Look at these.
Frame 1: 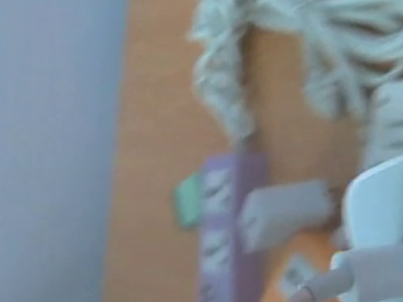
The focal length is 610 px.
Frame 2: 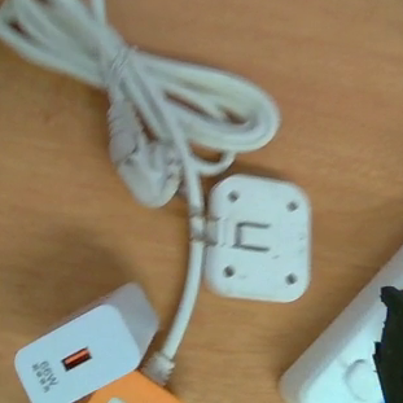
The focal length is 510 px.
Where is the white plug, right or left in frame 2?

Left.

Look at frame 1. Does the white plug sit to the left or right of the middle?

Right.

